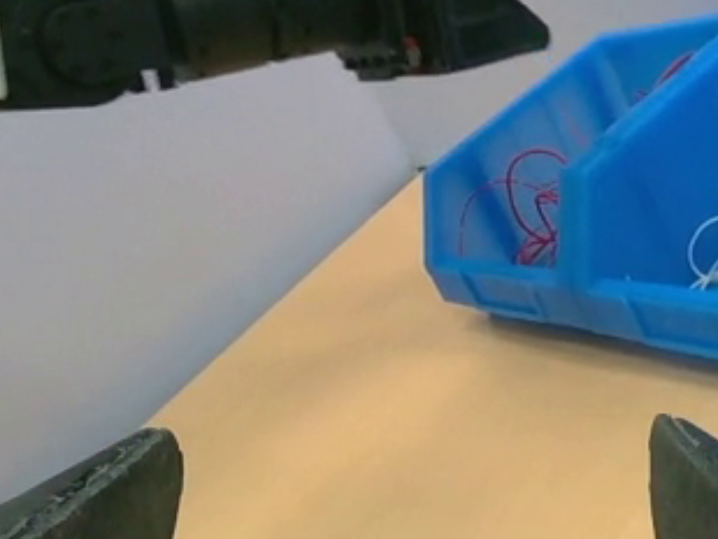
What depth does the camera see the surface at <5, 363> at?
806 mm

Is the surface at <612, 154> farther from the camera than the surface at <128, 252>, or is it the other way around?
The surface at <128, 252>

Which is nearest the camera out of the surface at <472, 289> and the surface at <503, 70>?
The surface at <472, 289>

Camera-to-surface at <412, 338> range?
696 mm

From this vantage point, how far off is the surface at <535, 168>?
683 mm

